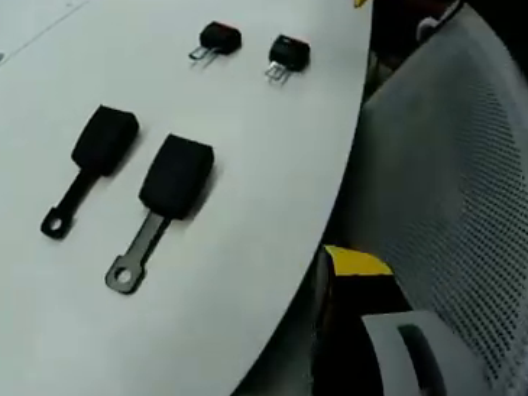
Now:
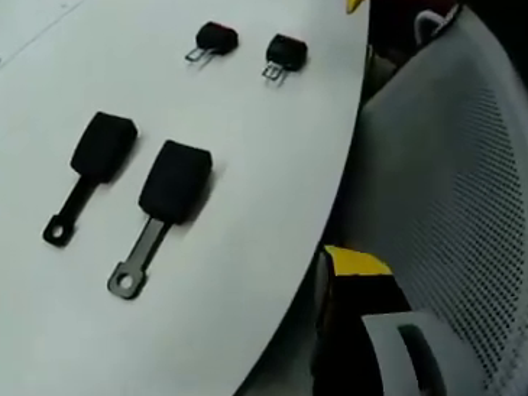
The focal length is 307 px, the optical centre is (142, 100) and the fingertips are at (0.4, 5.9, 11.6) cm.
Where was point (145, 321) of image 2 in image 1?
[142, 317]
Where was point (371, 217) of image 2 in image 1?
[372, 214]
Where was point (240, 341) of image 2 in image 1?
[239, 338]
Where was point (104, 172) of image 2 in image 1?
[105, 166]
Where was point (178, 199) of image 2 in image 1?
[179, 194]
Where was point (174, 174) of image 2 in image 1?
[175, 168]
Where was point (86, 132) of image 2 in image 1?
[87, 125]
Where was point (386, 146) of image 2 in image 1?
[387, 143]
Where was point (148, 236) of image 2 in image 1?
[147, 230]
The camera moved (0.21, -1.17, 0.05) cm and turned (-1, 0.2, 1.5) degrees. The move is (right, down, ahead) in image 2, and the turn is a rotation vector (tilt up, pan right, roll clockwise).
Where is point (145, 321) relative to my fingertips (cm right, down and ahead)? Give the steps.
Same point in image 1: (142, 317)
Lens distortion: too large to triangulate
Depth ≈ 20.7 cm
Right of the camera ≈ 0.3 cm
Down from the camera ≈ 18.3 cm
From the fingertips = (right, down, depth) - fingertips = (0.3, 18.3, 20.7) - (0.4, 5.9, 11.6) = (-0.1, 12.4, 9.1) cm
If I closed now, would that point be between the fingertips? no
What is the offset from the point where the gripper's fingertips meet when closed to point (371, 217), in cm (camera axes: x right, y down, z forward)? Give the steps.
Same point in image 1: (372, 214)
Lens distortion: too large to triangulate
Depth ≈ 20.0 cm
Right of the camera ≈ 20.1 cm
Down from the camera ≈ 10.3 cm
From the fingertips = (right, down, depth) - fingertips = (20.1, 10.3, 20.0) - (0.4, 5.9, 11.6) = (19.7, 4.4, 8.4) cm
If I closed now, would that point be between the fingertips? no
